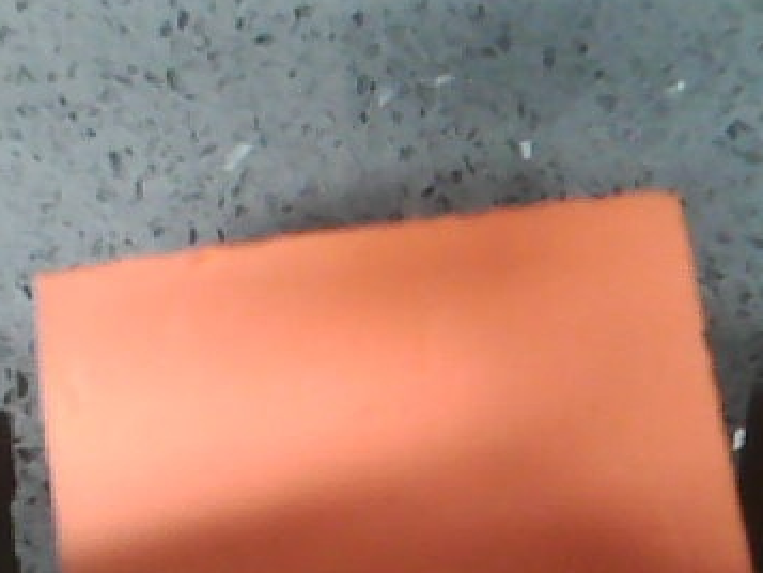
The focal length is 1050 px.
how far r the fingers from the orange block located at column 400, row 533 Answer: 3.0cm
